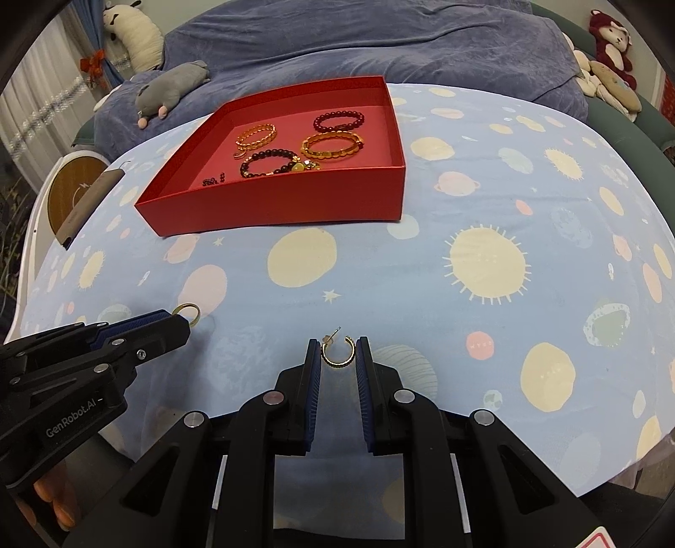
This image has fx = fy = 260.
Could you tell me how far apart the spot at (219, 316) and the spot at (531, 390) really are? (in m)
0.213 meters
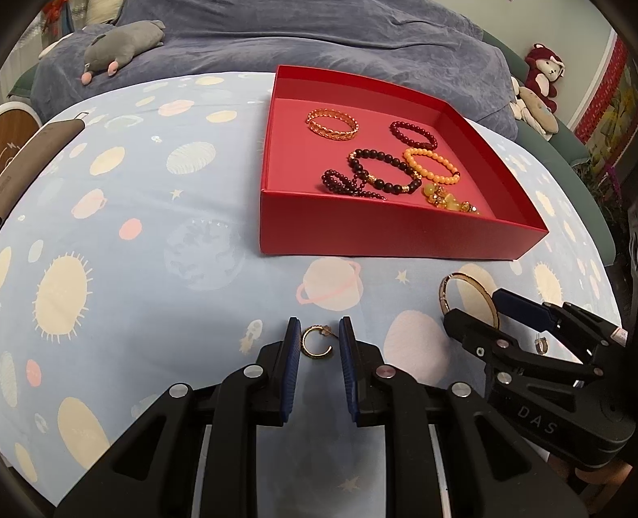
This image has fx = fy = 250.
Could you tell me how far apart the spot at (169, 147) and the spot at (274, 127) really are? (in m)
0.106 meters
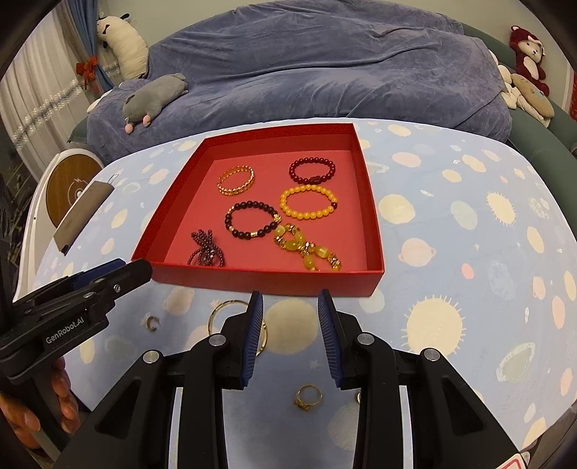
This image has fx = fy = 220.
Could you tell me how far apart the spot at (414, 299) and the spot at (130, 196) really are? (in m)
0.499 meters
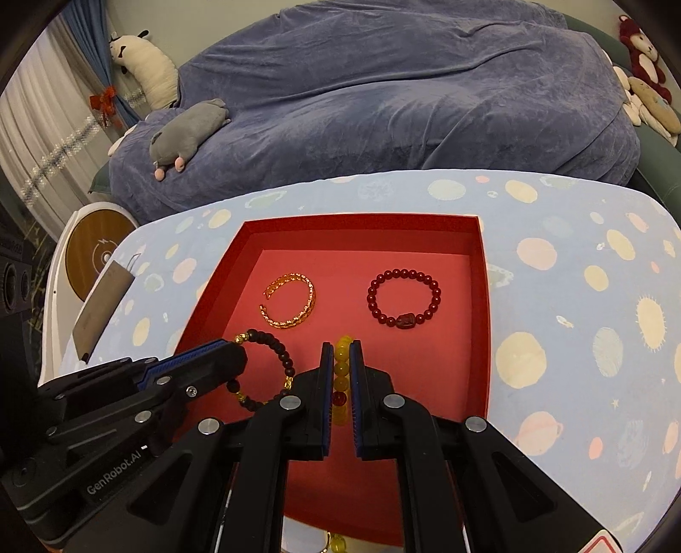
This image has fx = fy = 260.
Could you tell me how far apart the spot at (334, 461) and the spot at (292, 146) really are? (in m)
0.794 meters
